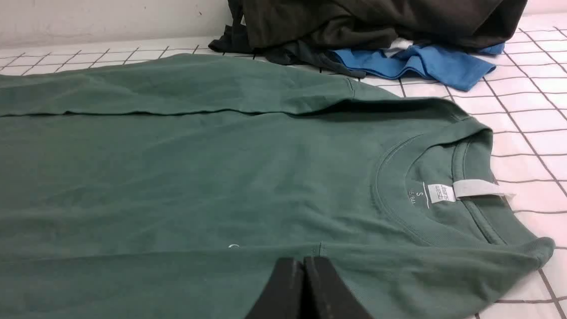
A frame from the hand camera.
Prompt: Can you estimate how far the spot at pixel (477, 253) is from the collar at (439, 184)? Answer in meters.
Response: 0.093

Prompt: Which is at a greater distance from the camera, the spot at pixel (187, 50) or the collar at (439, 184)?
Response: spot at pixel (187, 50)

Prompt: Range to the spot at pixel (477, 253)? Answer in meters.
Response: 0.299

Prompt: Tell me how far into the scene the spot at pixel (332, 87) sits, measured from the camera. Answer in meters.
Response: 0.509

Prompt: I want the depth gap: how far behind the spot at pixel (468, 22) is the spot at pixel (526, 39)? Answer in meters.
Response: 0.085

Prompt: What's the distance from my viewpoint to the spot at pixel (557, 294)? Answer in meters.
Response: 0.279

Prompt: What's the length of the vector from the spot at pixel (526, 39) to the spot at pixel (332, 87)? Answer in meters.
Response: 0.325

